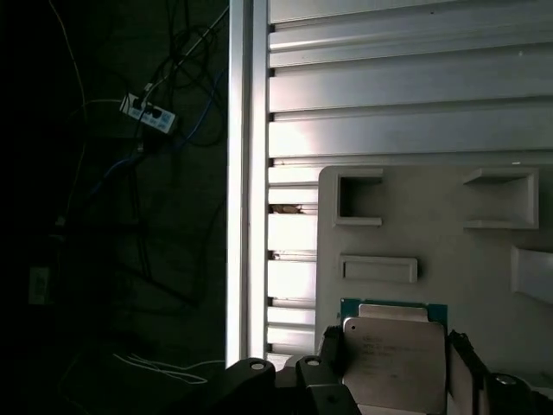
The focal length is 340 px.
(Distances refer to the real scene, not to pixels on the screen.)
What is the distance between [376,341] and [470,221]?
140 mm

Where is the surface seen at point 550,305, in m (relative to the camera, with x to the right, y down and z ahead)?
(0.186, 0.062, 0.229)

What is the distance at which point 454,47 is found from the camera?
10.05 inches

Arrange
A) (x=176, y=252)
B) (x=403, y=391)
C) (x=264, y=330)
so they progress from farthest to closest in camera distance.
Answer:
(x=176, y=252) → (x=264, y=330) → (x=403, y=391)

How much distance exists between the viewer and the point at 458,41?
0.255 metres

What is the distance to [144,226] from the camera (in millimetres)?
1257

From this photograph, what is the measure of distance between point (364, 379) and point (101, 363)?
1.445 metres

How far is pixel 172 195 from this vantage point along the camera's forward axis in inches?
48.26

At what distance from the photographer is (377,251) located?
26.6 centimetres

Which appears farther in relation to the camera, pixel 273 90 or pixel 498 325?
pixel 273 90

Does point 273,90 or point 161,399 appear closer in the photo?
point 273,90

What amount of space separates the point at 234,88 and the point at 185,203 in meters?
0.958

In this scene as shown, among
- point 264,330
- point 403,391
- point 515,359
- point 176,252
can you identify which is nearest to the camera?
point 403,391

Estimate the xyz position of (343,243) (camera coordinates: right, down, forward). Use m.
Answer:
(0.055, 0.023, 0.274)

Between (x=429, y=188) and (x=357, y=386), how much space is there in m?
0.166

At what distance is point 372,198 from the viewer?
0.269 m

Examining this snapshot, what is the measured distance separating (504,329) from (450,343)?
0.448ft

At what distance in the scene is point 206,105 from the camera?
1.190m

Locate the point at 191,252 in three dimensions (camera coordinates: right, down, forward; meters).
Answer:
(-0.291, 0.132, 1.196)

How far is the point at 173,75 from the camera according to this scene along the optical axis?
1.237 meters

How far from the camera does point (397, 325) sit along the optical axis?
14.5cm

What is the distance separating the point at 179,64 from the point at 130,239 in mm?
667
